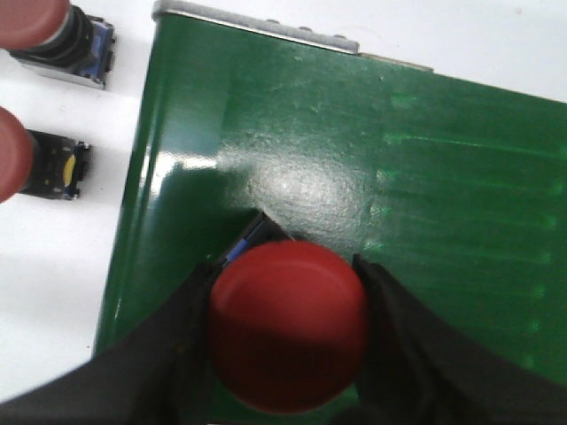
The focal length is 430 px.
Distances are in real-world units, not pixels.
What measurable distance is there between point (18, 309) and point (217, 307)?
0.568ft

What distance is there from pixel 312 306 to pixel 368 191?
0.273ft

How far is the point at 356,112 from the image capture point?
0.566 ft

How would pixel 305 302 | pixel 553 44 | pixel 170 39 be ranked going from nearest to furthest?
pixel 305 302
pixel 170 39
pixel 553 44

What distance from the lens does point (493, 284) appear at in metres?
0.18

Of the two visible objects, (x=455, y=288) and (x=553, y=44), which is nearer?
(x=455, y=288)

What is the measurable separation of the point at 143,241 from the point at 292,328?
0.279ft

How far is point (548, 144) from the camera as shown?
18.3 cm

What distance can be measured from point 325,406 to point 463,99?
0.437ft

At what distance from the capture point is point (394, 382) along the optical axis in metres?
0.09

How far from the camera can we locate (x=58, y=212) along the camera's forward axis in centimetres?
22.4

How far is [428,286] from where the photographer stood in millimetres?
177

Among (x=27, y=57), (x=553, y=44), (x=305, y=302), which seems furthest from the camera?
(x=553, y=44)

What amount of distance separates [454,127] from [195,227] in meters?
0.11

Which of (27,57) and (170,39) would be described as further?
(27,57)

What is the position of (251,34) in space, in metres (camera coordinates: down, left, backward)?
(-0.060, 0.013, -0.166)

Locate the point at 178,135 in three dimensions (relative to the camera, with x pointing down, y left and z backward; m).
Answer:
(-0.022, 0.040, -0.164)

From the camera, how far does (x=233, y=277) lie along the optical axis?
10.3cm

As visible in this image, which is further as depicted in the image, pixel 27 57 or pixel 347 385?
pixel 27 57

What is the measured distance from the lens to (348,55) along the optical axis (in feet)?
0.56

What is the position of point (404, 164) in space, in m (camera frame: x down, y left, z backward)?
(-0.012, -0.048, -0.176)

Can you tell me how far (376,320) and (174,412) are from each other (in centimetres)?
4.9

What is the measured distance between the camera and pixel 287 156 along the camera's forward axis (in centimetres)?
17.0
